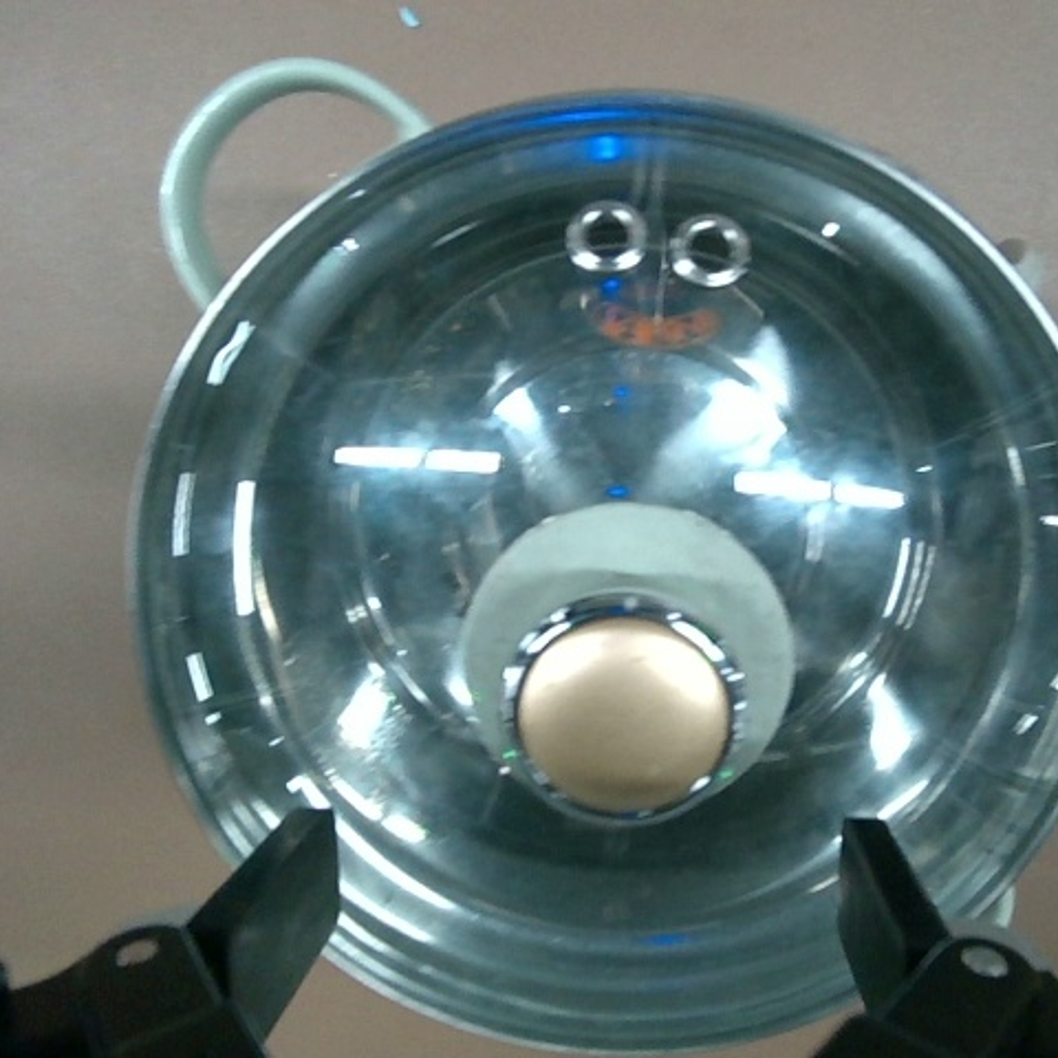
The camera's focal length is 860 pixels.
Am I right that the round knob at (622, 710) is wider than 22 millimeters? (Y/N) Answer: Y
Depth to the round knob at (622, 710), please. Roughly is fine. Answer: The depth is 15 centimeters.
